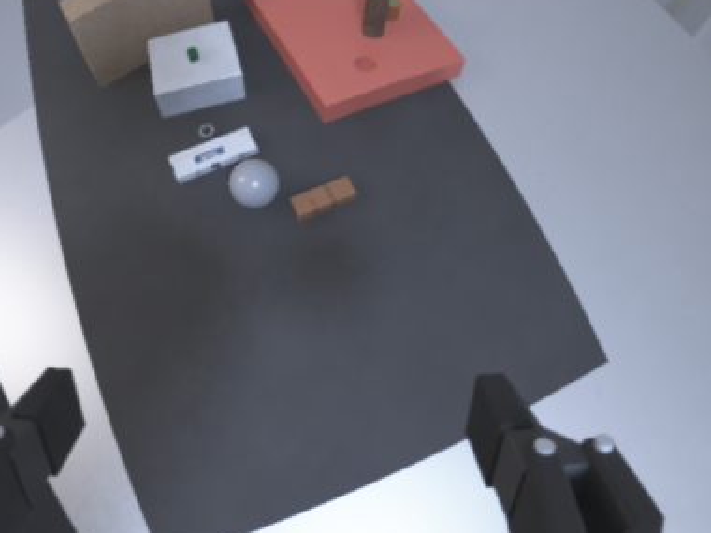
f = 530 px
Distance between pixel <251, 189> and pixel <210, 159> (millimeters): 64
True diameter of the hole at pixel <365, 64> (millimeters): 20
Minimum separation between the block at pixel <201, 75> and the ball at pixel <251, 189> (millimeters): 86
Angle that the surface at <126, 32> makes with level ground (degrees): 90
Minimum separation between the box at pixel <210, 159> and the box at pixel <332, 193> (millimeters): 58
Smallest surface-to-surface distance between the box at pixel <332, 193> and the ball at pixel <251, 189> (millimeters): 11
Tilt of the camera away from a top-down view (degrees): 21
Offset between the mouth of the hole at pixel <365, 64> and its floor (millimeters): 8
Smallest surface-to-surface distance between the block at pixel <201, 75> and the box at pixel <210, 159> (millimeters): 41
